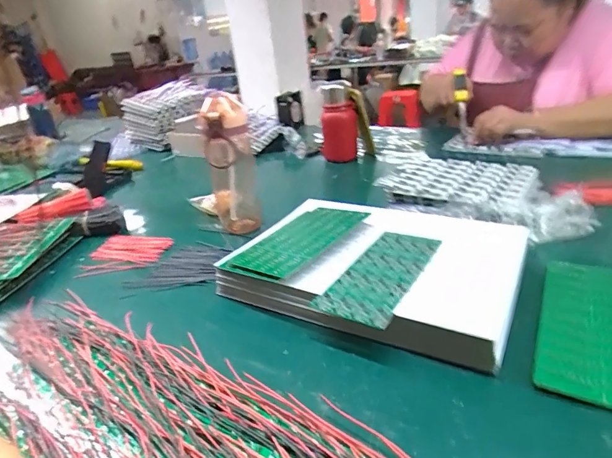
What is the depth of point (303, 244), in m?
0.537
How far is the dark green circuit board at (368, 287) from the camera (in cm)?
45.9
